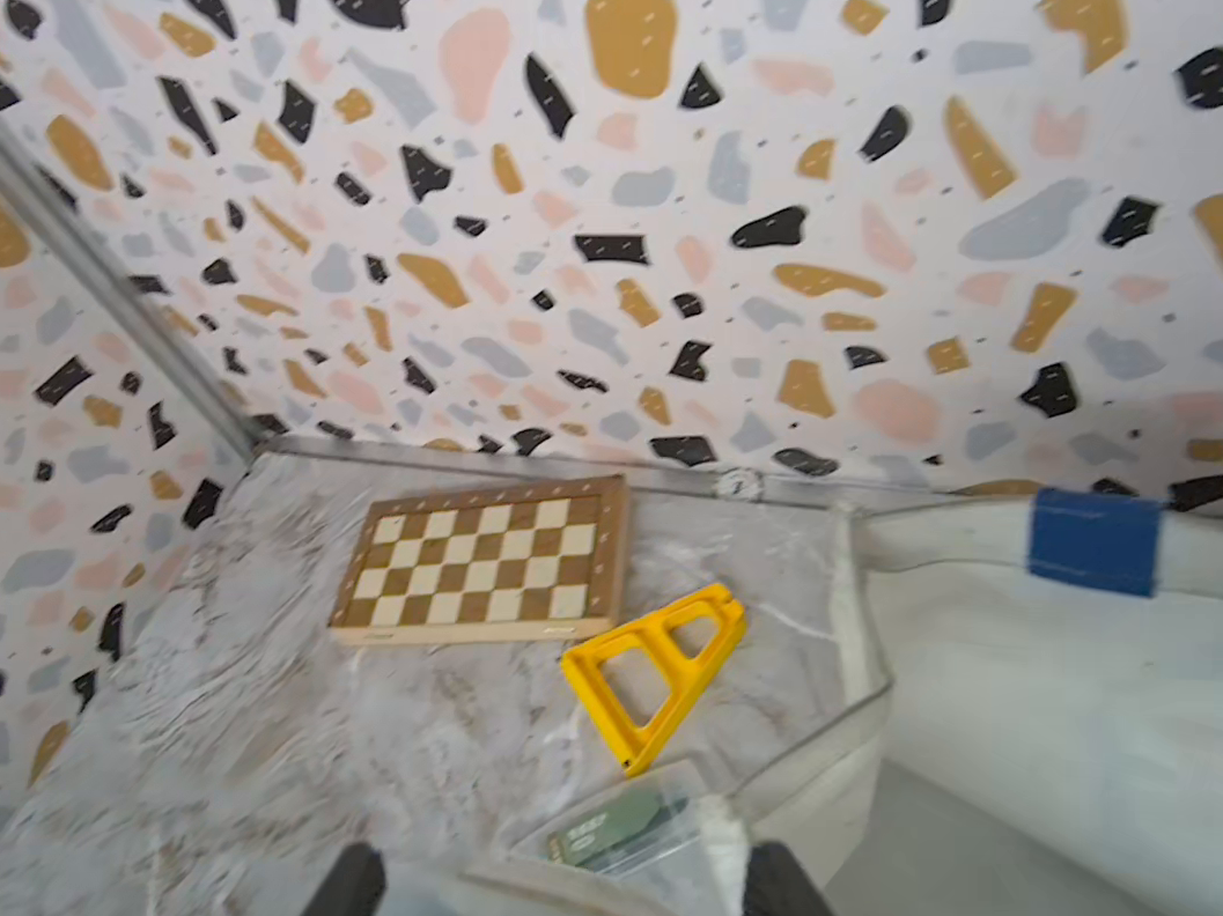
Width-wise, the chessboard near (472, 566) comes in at 5 inches.
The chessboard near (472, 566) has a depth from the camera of 24 inches.
